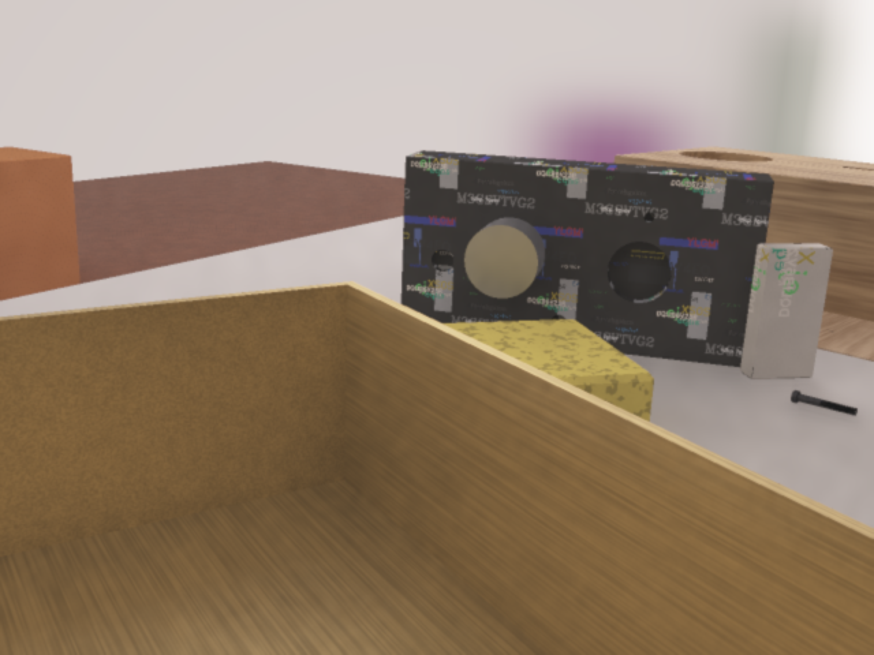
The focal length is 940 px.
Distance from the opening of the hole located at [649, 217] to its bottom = 3mm
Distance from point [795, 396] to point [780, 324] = 33mm
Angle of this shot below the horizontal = 16 degrees
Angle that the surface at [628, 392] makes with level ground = 90 degrees
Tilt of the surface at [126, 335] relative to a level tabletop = 90 degrees
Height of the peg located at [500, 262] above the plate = 19mm
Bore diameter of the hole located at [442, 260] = 10mm
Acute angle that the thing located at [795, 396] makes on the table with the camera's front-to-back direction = 51 degrees
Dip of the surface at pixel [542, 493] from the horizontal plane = 90 degrees
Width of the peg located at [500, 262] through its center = 29mm
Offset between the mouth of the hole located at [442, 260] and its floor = 4mm
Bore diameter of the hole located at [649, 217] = 4mm
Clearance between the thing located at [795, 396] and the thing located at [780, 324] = 22mm
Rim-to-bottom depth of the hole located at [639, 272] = 6mm
